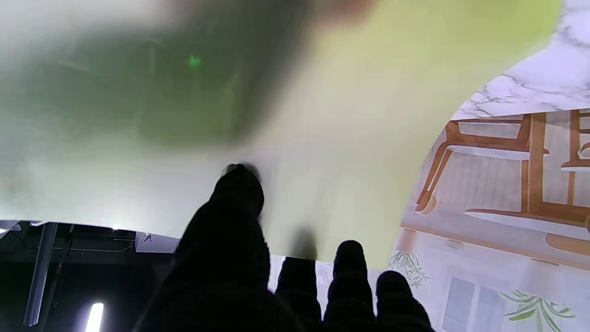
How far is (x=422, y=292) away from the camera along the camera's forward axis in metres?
0.485

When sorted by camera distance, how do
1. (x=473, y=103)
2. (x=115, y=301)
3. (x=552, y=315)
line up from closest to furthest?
(x=473, y=103)
(x=552, y=315)
(x=115, y=301)

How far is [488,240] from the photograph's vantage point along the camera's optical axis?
0.445 metres

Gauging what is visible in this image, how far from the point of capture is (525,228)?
1.373 ft

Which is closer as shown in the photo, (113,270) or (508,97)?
(508,97)

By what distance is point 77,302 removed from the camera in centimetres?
377.2

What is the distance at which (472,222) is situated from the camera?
0.472m

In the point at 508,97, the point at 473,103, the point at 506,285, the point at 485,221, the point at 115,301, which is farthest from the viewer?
the point at 115,301

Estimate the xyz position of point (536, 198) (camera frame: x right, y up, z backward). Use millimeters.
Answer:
(418, -38, -419)

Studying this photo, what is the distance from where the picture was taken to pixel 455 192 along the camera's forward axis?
503 mm

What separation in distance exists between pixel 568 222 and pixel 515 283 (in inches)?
4.92

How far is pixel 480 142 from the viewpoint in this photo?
1.570ft

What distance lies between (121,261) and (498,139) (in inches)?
211.21

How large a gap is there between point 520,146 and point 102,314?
441.0 centimetres

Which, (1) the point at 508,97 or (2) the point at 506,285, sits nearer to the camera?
(1) the point at 508,97

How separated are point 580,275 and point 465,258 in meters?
0.145

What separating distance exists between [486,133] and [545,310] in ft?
0.989

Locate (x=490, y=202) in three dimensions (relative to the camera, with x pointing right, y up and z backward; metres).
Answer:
(0.371, -0.047, -0.461)

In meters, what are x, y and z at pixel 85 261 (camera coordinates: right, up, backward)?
(-3.350, -1.393, -4.097)

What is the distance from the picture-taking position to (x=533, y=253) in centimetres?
40.1

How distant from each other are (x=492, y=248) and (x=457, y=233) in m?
0.056

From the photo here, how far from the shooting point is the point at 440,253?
488mm

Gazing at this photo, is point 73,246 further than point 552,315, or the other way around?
point 73,246
